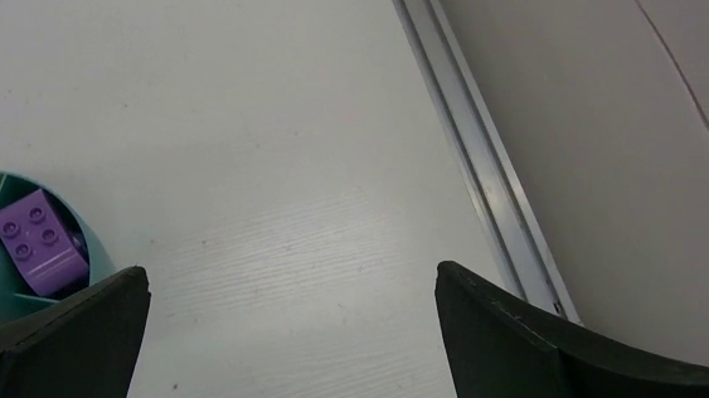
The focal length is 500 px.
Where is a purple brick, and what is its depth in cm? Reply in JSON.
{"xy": [47, 257], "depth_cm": 28.6}
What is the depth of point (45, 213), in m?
0.29
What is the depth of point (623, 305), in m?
0.41
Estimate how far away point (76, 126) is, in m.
0.43
